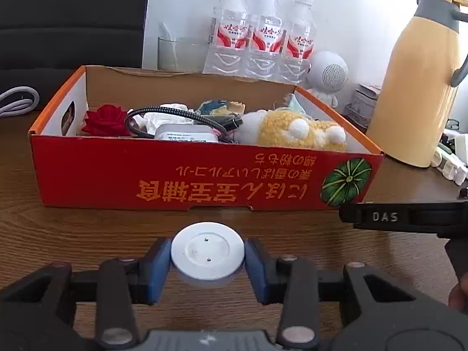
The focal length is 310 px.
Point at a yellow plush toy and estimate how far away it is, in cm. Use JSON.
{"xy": [283, 128], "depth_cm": 28.8}
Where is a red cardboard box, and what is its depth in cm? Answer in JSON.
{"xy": [123, 173], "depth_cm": 23.6}
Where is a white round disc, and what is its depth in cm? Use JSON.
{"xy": [206, 251], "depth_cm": 14.1}
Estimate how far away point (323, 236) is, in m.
0.268
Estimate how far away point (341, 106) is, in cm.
62.9
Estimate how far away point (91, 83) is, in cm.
40.3
